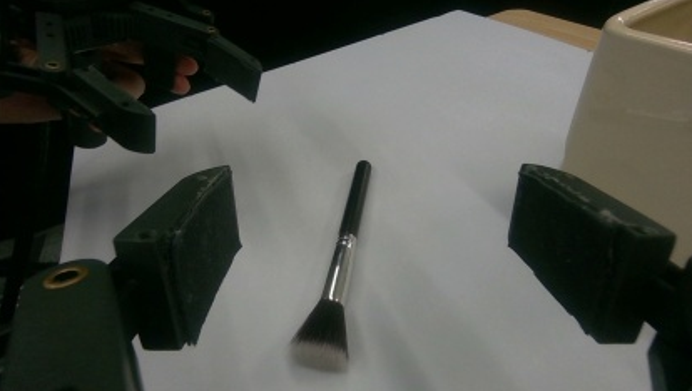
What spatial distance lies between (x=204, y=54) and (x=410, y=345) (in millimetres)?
198

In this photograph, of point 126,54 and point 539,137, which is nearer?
point 126,54

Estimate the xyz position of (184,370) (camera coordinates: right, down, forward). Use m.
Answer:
(-0.081, 0.088, 0.181)

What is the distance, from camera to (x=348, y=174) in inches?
10.85

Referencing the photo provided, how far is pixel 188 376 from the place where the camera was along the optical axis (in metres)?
0.18

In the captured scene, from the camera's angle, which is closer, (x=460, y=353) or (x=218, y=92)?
(x=460, y=353)

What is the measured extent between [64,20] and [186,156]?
0.15 m

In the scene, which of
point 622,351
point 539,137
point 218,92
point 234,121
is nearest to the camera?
point 622,351

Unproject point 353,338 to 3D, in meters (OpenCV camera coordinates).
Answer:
(0.004, 0.071, 0.181)

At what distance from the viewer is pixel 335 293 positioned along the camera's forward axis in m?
0.19

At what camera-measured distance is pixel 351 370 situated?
17.0 centimetres

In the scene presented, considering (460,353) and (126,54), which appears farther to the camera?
(126,54)

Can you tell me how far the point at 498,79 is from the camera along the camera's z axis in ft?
1.15

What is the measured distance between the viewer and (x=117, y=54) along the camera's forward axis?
231 mm

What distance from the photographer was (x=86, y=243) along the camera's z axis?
0.26 meters

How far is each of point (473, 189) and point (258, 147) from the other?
18.4 centimetres

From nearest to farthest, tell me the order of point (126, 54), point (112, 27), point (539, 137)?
point (112, 27), point (126, 54), point (539, 137)

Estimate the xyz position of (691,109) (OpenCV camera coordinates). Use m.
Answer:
(0.129, -0.032, 0.135)

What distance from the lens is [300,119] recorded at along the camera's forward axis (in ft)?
1.14

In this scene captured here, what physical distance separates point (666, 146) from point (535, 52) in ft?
0.91

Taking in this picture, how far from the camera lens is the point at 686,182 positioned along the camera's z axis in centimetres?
14.6

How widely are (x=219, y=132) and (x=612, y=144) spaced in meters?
0.31

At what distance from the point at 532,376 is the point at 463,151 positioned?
16.5 centimetres
